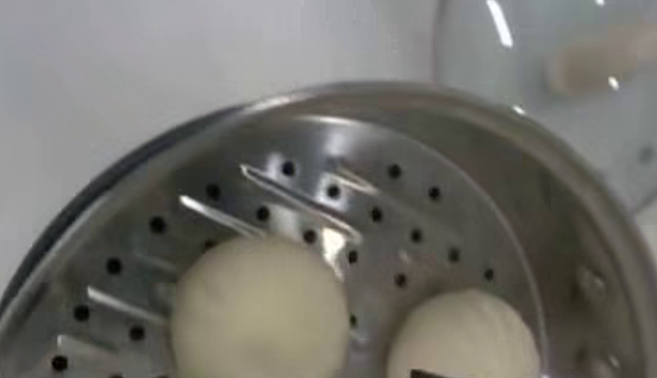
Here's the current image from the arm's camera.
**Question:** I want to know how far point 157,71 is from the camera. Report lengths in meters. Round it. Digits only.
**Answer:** 0.39

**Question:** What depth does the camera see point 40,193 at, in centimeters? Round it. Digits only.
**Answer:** 36

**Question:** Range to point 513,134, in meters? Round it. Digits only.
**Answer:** 0.25

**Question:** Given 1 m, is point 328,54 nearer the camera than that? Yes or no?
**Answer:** yes

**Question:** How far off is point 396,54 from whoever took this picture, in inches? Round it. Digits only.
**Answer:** 18

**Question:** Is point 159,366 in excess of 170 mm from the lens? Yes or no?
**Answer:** yes

